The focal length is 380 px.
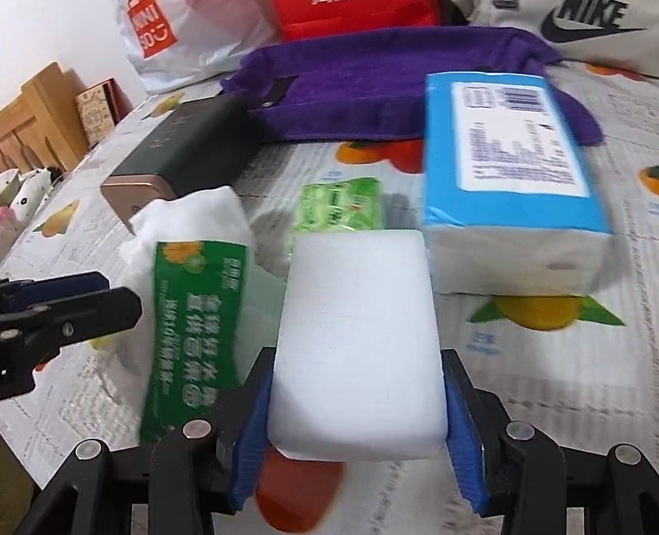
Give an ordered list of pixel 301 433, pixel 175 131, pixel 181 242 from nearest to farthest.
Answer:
pixel 301 433, pixel 181 242, pixel 175 131

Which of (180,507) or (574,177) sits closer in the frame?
(180,507)

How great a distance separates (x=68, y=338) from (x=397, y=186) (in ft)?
0.733

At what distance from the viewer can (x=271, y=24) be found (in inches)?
19.44

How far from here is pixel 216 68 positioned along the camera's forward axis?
1.618 feet

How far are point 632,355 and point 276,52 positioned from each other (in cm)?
50.6

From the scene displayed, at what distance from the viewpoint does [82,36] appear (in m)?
0.662

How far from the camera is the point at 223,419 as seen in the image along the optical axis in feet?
0.271

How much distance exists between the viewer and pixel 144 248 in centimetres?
20.6

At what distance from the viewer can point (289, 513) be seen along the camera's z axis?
0.465ft

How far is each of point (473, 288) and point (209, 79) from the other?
0.528 meters

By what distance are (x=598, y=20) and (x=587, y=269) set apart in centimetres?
37.3

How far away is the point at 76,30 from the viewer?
652 millimetres

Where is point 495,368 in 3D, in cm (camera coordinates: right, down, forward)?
(7.8, 4.9, 16.3)

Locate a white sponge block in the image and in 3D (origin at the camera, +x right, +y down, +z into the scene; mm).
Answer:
[357,341], at (8, 22, 111)

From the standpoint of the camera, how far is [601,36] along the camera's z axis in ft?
0.981

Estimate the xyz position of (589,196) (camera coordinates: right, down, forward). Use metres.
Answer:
(0.121, -0.033, 0.144)
